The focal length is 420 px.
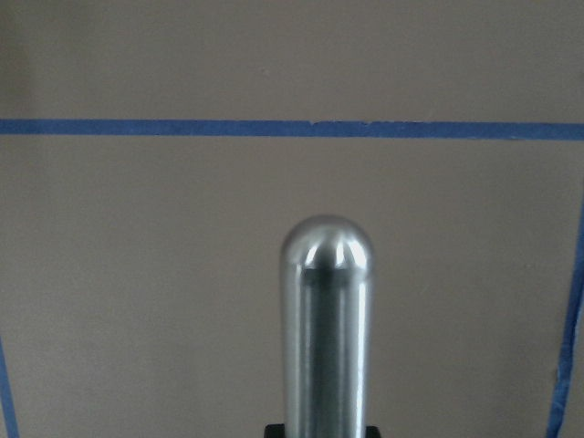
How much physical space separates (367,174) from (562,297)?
0.462 feet

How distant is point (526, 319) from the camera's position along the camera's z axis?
0.262m

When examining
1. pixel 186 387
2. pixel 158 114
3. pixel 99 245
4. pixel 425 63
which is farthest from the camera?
pixel 186 387

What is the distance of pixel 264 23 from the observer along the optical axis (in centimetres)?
23.6

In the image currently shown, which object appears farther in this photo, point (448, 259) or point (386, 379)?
point (386, 379)

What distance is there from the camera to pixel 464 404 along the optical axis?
280 mm

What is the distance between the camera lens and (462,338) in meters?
0.269

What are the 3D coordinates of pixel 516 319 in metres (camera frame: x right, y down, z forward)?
(0.139, 0.061, 0.263)

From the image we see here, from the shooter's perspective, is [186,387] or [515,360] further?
[186,387]

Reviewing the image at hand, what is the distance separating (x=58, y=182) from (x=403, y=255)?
22.2 cm

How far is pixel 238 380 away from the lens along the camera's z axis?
294mm

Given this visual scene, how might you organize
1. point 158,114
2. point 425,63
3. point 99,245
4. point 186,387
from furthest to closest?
point 186,387
point 99,245
point 158,114
point 425,63

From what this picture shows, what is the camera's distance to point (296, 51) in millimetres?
238

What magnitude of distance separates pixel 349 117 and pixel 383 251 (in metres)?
0.083

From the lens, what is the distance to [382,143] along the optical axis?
0.245m

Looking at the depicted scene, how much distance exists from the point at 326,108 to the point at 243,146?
5.4 centimetres

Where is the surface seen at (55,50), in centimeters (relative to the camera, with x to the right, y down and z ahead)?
(-14.1, -10.1, 25.0)

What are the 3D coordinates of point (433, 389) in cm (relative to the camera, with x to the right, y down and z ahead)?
(9.3, 11.0, 27.9)

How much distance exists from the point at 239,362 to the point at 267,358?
0.066 ft

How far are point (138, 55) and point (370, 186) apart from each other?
0.512ft

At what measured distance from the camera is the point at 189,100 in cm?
25.0

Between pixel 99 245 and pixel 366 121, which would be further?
pixel 99 245

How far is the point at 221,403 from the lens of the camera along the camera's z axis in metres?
0.301
